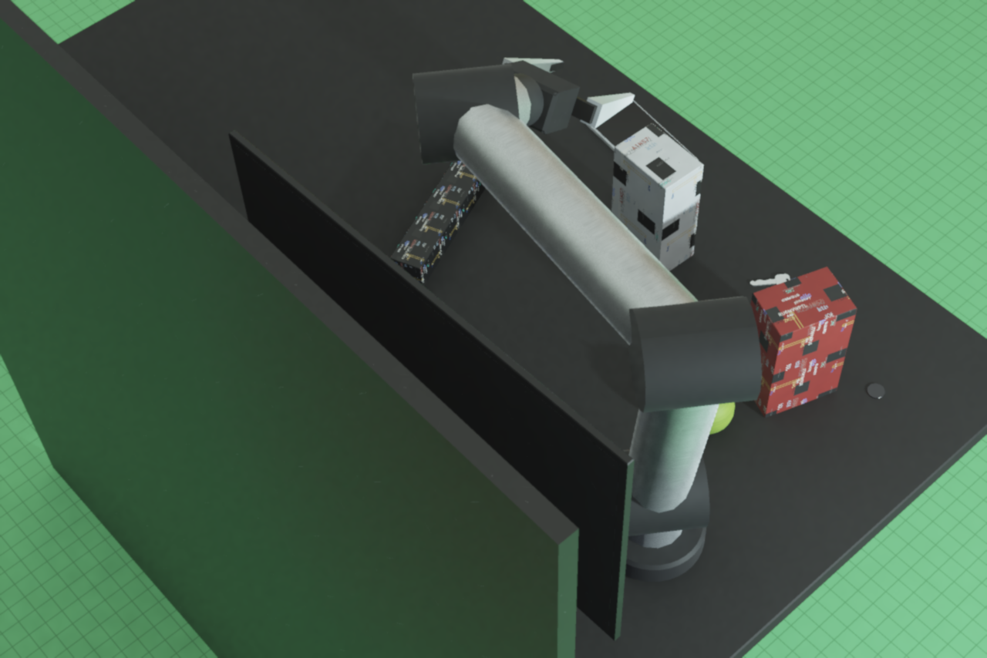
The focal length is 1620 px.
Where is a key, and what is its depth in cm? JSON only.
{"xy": [770, 281], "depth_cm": 204.5}
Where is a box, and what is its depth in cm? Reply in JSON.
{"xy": [658, 194], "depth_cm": 193.9}
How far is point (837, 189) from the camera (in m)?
3.319
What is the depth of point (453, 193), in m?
2.099
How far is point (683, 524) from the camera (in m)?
1.728
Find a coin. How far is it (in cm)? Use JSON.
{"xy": [876, 391], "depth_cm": 194.3}
